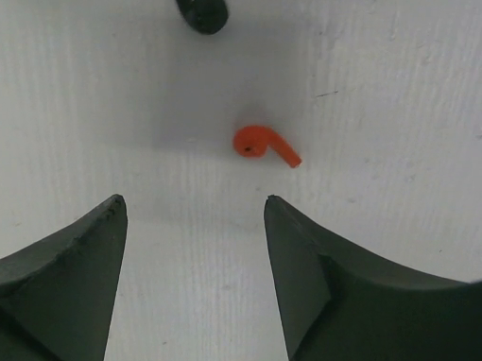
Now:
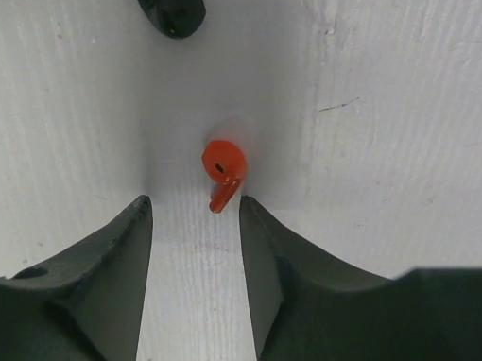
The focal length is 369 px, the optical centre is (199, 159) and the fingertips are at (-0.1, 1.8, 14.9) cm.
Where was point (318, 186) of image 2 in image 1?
[317, 162]
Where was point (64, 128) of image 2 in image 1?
[108, 110]
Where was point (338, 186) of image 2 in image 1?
[334, 160]
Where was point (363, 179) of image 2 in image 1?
[355, 155]
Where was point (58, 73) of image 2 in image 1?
[108, 63]
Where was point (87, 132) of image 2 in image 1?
[126, 114]
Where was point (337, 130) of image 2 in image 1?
[331, 113]
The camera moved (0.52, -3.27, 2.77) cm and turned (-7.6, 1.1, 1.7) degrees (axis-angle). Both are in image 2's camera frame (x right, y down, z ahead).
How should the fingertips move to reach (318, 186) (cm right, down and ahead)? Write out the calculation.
In image 1: (317, 162)
Lens distortion: small
With the camera's turn undone = (317, 162) rotated by (7.6, -1.1, -1.7) degrees = (309, 110)
Parallax in y = 110 - 186 = -76 px
Pixels from centre = 110 - 159 = -49 px
Depth = (focal length * move down - pixels from centre * move ahead) / parallax = (369 * (-3.27) - (-49) * 2.77) / (-76) = (-1206.63 - (-135.73)) / (-76) = -1070.9 / (-76) = 14.1 cm
Right of the camera = (x - centre x) * depth / focal length = (318 - 199) * 14.1 / 369 = 4.5 cm
Down from the camera = (y - centre y) * depth / focal length = (186 - 159) * 14.1 / 369 = 1.0 cm
From the fingertips = (right, down, depth) - fingertips = (4.5, 1.0, 14.1) - (-0.1, 1.8, 14.9) = (4.6, -0.8, -0.8) cm
Would closing now pinch that exact spot? maybe
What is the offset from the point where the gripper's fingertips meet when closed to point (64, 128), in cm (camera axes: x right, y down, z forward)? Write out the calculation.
In image 1: (108, 110)
Lens distortion: small
With the camera's turn undone = (108, 110) rotated by (7.6, -1.1, -1.7) degrees = (96, 62)
Parallax in y = 62 - 128 = -66 px
Pixels from centre = 62 - 159 = -97 px
Depth = (focal length * move down - pixels from centre * move ahead) / parallax = (369 * (-3.27) - (-97) * 2.77) / (-66) = (-1206.63 - (-268.69)) / (-66) = -937.94 / (-66) = 14.2 cm
Right of the camera = (x - centre x) * depth / focal length = (64 - 199) * 14.2 / 369 = -5.2 cm
Down from the camera = (y - centre y) * depth / focal length = (128 - 159) * 14.2 / 369 = -1.2 cm
From the fingertips = (right, down, depth) - fingertips = (-5.2, -1.2, 14.2) - (-0.1, 1.8, 14.9) = (-5.1, -3.0, -0.7) cm
Would closing now pinch that exact spot? no
